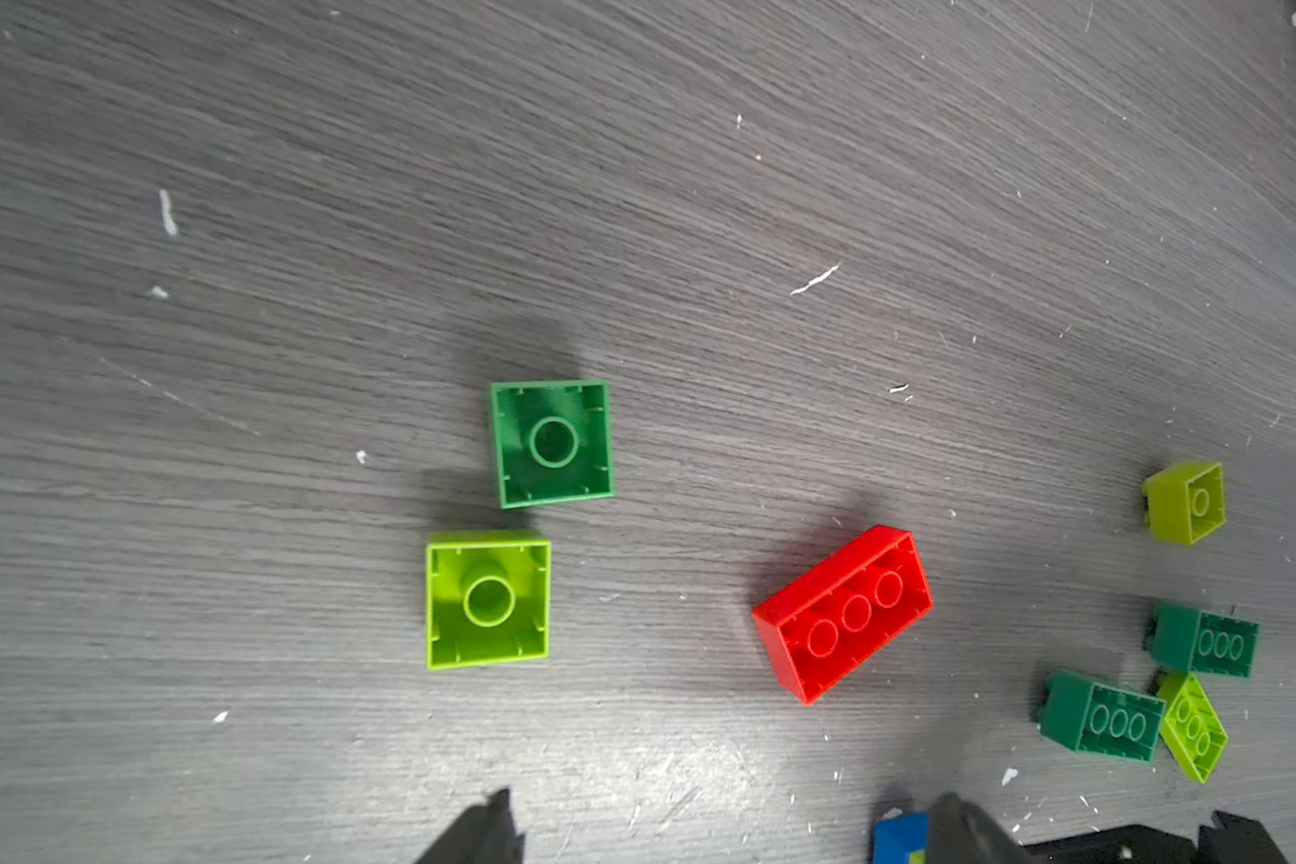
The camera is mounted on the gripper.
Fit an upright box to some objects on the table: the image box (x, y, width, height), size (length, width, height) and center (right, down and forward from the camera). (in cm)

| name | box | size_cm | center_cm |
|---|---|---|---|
| lime green toy block | [426, 531, 125, 138] | [3.4, 3.1, 2.3] | [-4.6, 4.3, 17.9] |
| lime green toy block | [490, 382, 124, 127] | [3.1, 3.0, 2.1] | [-2.9, 0.5, 18.6] |
| red toy block | [753, 525, 180, 180] | [6.8, 4.0, 2.4] | [6.9, 6.1, 21.9] |

